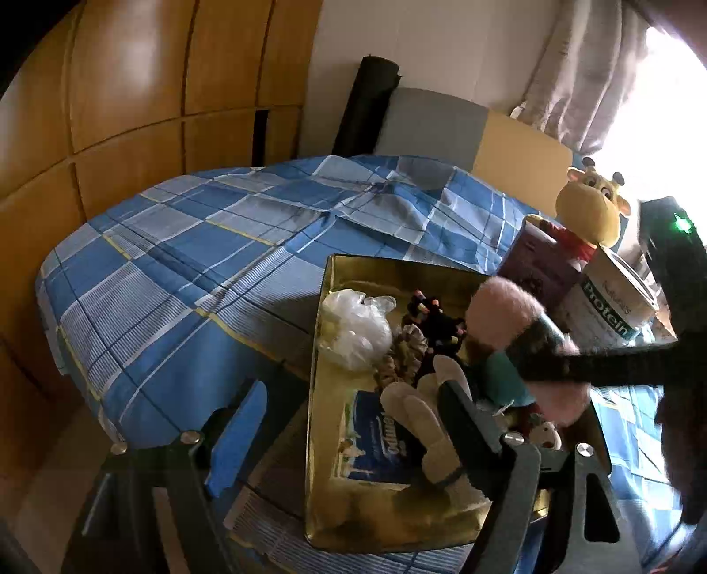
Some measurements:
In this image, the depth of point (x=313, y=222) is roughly 43.4 centimeters.
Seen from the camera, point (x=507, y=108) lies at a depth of 78.0 centimeters.
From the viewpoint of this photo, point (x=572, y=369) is 12.9 centimeters away.
